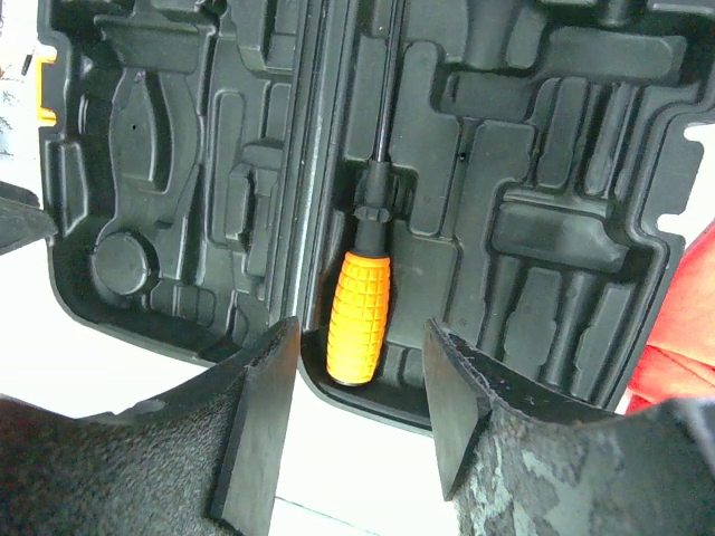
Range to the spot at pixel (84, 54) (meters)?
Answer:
Estimated at 0.218 m.
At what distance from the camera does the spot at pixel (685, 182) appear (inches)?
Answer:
Approximately 6.2 in.
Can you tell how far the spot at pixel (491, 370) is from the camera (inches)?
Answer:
Looks like 3.8 in.
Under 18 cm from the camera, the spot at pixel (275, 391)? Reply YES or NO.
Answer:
YES
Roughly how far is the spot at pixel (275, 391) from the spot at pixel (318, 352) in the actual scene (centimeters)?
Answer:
Approximately 11.3 cm.
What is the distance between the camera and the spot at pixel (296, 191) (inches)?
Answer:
About 7.8 in from the camera.
